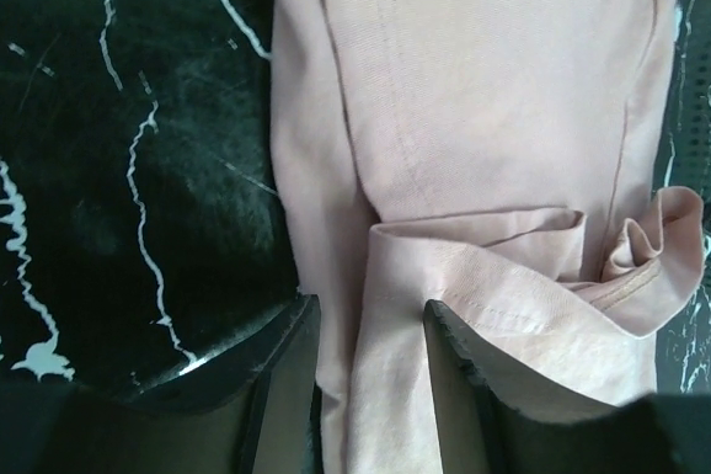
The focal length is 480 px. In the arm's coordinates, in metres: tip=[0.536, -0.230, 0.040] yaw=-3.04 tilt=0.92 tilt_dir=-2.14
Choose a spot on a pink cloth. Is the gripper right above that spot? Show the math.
Pink cloth: at (470, 97)
Going straight down, the gripper lands at: (363, 308)
Gap right in the picture ≈ 0.052 m
Gap up in the picture ≈ 0.069 m
Picture right, in the arm's axes = (cos(yaw), sin(yaw)) = (cos(-3.04), sin(-3.04)) = (-0.995, -0.101)
Picture up, in the arm's axes = (-sin(yaw), cos(yaw)) = (0.101, -0.995)
Move = gap right · picture right + gap up · picture up = 0.052 · (-0.995, -0.101) + 0.069 · (0.101, -0.995) = (-0.045, -0.074) m
New position = tip + move = (0.536, -0.230) + (-0.045, -0.074) = (0.491, -0.304) m
Length of the move = √((-0.045)² + (-0.074)²) = 0.087 m
Lined up (within 0.02 m)? 0.087 ≥ 0.02, so no
